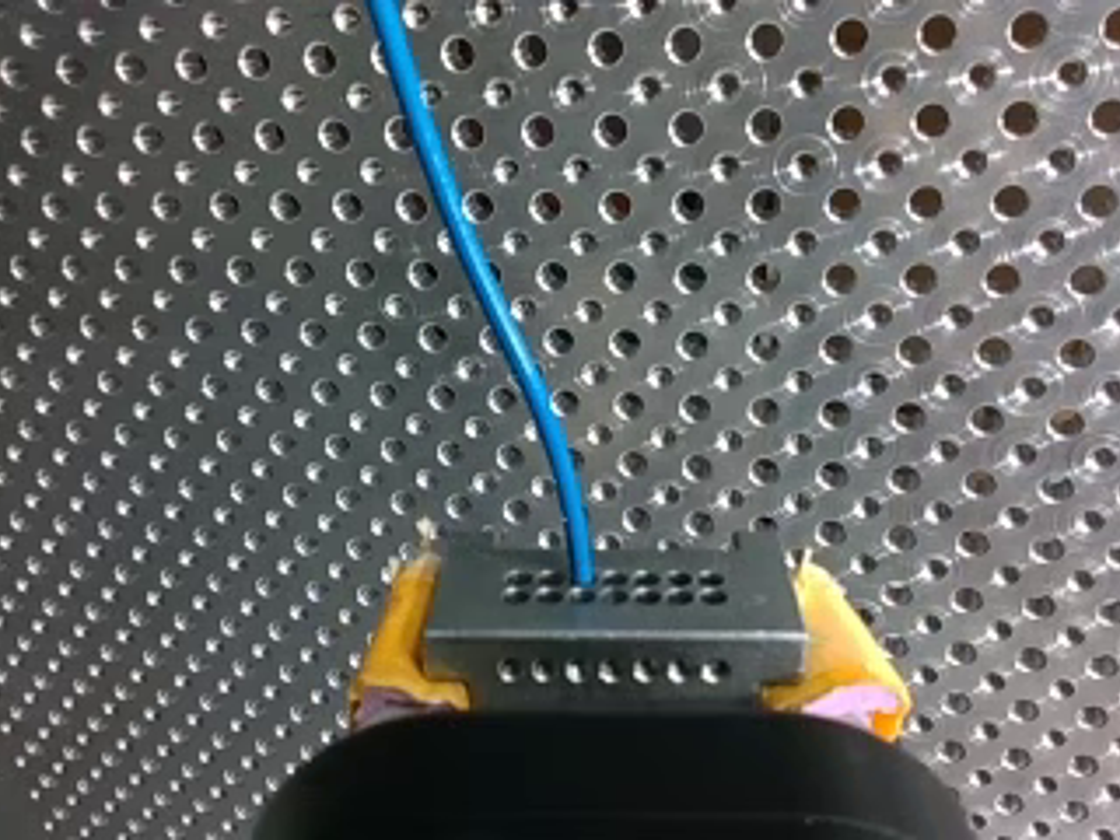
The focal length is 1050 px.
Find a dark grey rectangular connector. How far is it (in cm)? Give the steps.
Pixel: (680, 635)
Opposite edges: (428, 623), (803, 623)
Apparent size = 803 - 428 = 375 px
True size ≈ 4.0 cm
Distance = focal length · true size / apparent size = 1050 · 4.0 / 375 = 11.2 cm
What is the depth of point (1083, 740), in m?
0.332
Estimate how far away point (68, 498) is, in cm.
38.9
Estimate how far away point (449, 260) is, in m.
0.307
